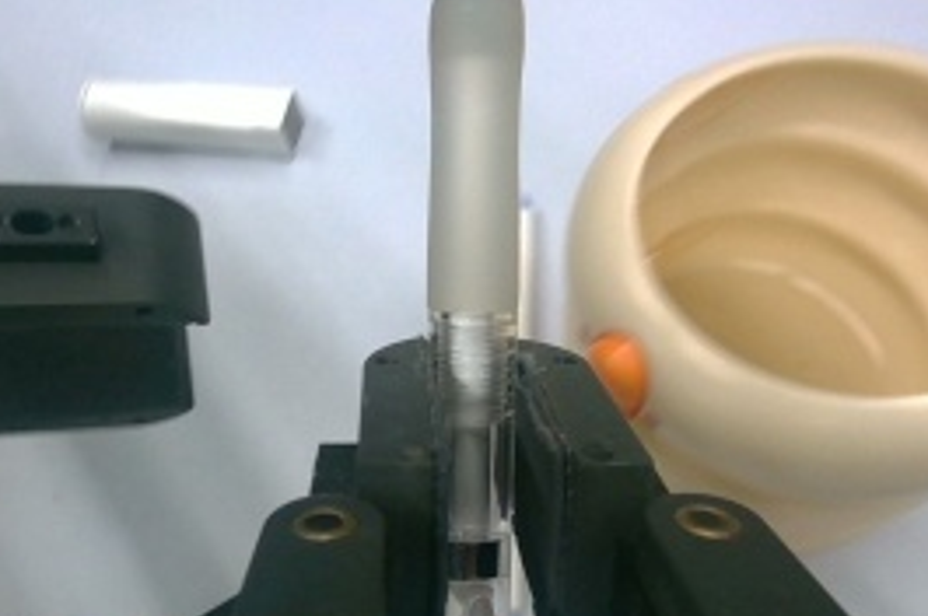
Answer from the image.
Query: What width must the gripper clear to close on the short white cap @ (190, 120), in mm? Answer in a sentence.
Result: In reality, the short white cap @ (190, 120) is 27 millimeters wide.
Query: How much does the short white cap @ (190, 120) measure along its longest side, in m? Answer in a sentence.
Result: Judging from the image, the short white cap @ (190, 120) is about 0.090 meters long.
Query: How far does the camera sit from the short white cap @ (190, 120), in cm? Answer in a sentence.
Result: From the lens, the short white cap @ (190, 120) is about 29.5 centimeters away.
